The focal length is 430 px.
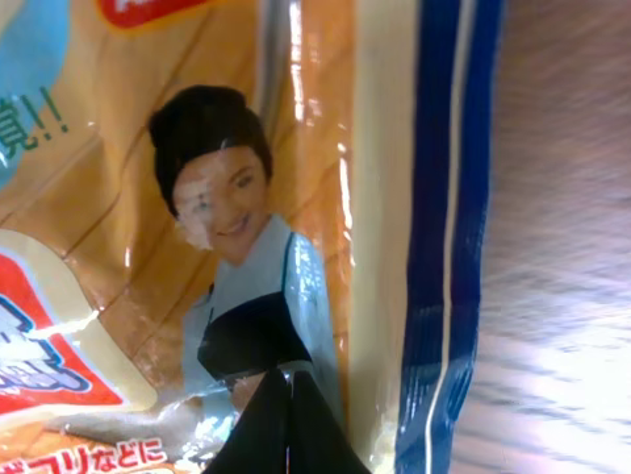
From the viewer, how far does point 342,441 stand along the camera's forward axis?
0.208 feet

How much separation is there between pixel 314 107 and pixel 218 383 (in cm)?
5.8

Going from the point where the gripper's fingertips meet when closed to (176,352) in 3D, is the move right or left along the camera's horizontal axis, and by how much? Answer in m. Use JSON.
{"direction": "left", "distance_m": 0.021}

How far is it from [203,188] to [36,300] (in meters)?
0.036

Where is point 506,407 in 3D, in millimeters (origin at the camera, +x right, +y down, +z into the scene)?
(39, 35, 91)

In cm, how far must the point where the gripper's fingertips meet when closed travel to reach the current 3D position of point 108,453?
4.4

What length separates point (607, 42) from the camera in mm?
62

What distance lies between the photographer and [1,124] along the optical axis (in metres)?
0.066

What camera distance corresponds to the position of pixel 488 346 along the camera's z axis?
0.282 ft

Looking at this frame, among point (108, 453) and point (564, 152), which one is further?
point (108, 453)

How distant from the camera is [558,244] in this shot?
0.075 metres

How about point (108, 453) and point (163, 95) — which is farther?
point (108, 453)

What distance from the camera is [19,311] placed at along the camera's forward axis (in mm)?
73

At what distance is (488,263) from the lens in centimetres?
7.9

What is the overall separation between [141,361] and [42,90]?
2.04 inches

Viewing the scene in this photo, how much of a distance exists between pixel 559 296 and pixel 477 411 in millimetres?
31

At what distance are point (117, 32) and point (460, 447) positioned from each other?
10.7 centimetres

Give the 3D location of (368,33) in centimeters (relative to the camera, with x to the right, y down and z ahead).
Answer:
(0.8, -3.1, 6.5)

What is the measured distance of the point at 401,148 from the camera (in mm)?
71

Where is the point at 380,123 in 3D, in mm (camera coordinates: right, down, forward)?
(10, -18, 70)

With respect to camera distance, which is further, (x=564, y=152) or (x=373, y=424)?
(x=373, y=424)

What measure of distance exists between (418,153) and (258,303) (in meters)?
0.039

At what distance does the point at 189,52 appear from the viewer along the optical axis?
2.63 inches

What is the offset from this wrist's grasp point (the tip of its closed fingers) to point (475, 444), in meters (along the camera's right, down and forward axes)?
(0.042, 0.011, 0.002)
